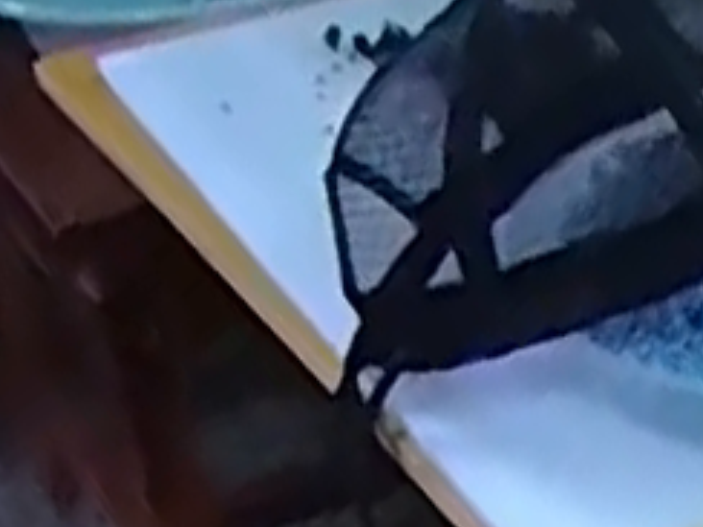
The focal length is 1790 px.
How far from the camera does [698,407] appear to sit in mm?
589

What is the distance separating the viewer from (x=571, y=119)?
0.695 meters

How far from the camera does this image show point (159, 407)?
4.073 feet

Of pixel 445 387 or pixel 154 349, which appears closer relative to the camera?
pixel 445 387

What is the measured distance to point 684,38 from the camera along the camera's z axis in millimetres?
661

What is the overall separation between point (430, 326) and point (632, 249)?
76 millimetres

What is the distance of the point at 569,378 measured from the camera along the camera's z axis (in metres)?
0.616

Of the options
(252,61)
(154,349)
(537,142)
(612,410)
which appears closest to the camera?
(612,410)

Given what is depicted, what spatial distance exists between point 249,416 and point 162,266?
0.588 feet

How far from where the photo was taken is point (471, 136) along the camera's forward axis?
62.7cm

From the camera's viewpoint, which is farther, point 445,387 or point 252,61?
point 252,61

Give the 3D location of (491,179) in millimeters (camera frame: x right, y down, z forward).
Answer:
(51, -31, 664)

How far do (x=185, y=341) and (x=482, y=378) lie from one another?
1.898ft

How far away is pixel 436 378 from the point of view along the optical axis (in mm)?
623

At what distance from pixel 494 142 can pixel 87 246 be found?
518mm

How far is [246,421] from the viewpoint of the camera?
4.123 feet

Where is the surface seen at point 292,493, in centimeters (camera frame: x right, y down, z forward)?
(-4.2, 16.6, 130.6)

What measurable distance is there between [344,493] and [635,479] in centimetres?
72.3

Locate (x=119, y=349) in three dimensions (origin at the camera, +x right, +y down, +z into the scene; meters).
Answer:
(-0.149, 0.057, 1.193)

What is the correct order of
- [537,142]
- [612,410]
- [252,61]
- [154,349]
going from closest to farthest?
[612,410] → [537,142] → [252,61] → [154,349]

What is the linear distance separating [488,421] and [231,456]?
0.665 metres

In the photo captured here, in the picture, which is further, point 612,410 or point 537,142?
point 537,142

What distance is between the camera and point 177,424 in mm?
1246
